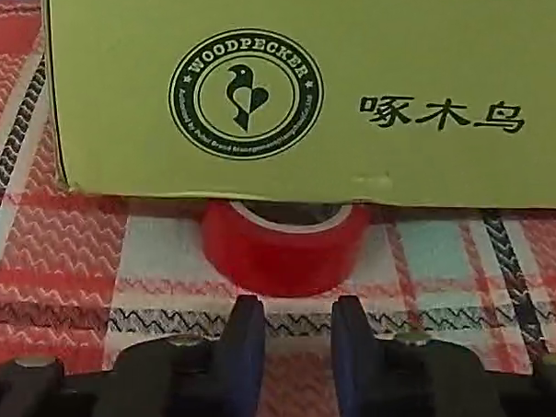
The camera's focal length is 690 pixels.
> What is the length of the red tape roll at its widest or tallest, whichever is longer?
4.1 centimeters.
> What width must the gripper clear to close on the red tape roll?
2.4 centimeters.
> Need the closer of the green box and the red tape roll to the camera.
The green box.
